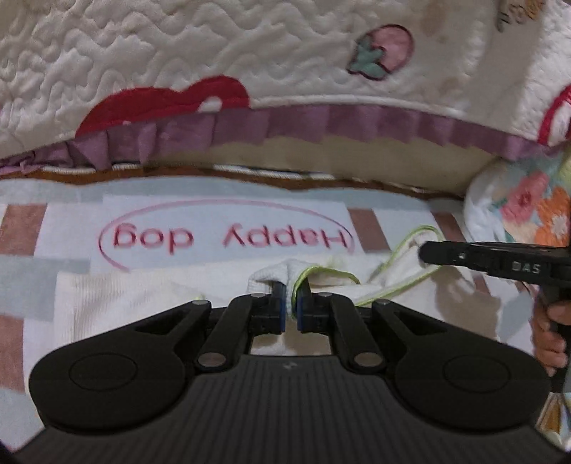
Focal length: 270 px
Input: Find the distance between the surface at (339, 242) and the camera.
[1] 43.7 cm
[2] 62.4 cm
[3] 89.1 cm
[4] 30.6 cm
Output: 4
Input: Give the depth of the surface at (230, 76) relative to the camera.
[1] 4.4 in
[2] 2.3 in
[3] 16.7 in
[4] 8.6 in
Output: 4
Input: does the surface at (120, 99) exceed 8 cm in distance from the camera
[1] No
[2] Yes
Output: 2
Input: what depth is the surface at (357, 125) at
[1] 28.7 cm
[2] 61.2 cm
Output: 1
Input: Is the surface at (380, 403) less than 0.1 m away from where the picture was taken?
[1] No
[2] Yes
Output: 2
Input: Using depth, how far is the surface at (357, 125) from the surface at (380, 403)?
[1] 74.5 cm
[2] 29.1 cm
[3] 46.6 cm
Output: 2
